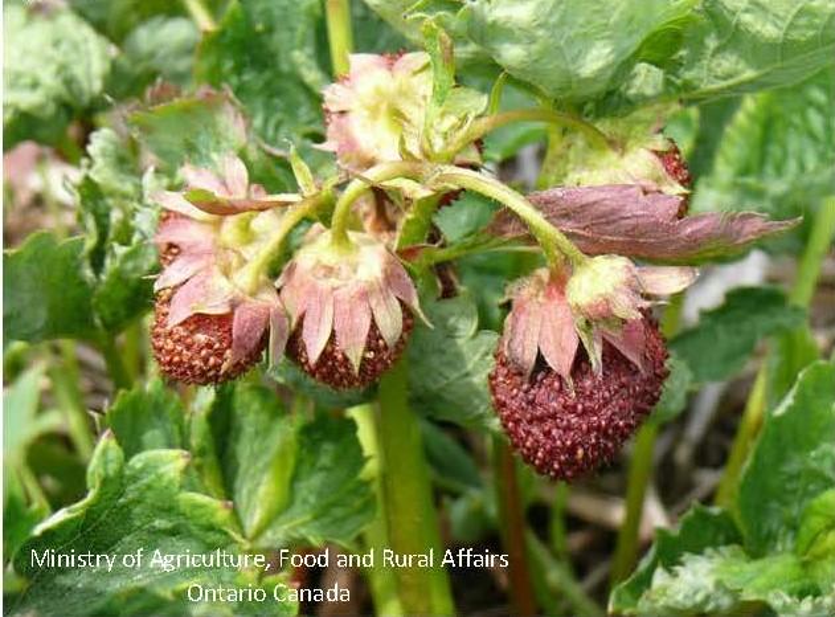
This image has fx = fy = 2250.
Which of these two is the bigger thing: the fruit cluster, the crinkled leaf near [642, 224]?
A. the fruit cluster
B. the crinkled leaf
A.
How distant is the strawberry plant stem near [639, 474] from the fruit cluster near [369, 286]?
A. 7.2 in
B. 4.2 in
B.
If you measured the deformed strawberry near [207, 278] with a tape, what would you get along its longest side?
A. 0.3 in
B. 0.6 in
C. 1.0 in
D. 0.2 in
C.
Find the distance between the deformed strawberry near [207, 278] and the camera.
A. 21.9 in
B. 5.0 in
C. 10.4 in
C.
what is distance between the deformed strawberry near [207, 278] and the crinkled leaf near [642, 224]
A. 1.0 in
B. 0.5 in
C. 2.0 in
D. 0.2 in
C.
